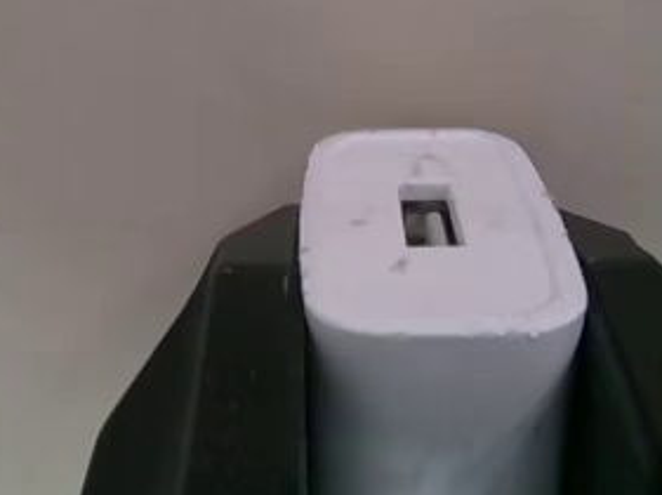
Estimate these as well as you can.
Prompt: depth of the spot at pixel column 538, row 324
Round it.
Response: 7 centimeters

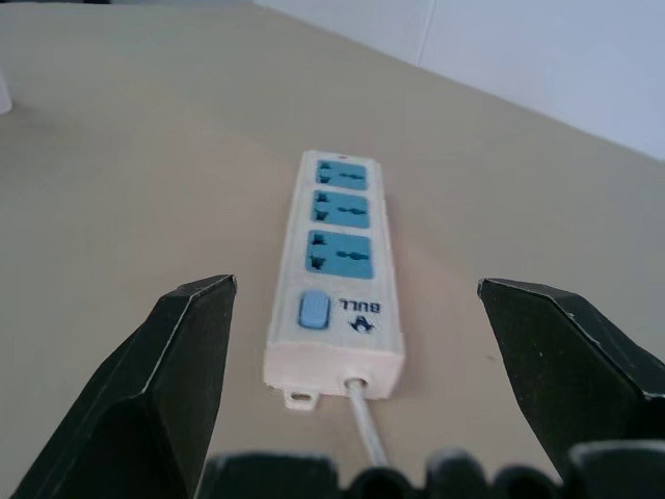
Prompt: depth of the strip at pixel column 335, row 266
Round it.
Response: 20 centimeters

